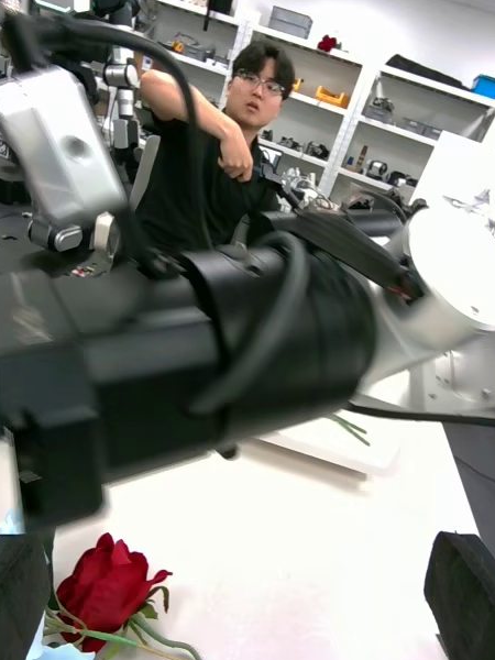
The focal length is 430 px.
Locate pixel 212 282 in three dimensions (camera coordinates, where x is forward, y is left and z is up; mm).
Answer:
(157, 13, 17)

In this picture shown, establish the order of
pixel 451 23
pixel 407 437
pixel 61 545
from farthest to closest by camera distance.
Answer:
1. pixel 451 23
2. pixel 407 437
3. pixel 61 545

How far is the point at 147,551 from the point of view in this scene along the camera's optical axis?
44.5 cm

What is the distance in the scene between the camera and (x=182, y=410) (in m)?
0.14

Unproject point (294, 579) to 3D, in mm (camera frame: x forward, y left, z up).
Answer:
(469, -51, -273)

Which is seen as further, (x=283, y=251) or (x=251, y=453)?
(x=251, y=453)

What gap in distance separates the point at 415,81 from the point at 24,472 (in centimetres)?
456.5

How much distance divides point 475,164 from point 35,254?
211.9cm

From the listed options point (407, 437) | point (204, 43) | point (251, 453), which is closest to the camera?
point (251, 453)

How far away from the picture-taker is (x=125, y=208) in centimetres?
13.8

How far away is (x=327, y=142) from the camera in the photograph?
424.3 centimetres

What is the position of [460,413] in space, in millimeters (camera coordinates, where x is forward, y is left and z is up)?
(244, -120, -47)

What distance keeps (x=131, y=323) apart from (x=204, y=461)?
18.69 inches

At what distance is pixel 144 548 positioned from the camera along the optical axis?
0.45 meters

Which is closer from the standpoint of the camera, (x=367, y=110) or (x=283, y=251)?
(x=283, y=251)

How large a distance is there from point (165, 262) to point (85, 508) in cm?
9.0

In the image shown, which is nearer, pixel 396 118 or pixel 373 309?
pixel 373 309

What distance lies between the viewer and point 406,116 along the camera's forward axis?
399.3cm

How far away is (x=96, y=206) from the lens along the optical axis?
13.1 centimetres

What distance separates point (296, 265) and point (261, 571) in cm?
41.4

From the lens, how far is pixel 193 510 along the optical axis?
50.6 cm

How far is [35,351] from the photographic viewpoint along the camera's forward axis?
11.7 cm

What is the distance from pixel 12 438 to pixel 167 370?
4.8 centimetres
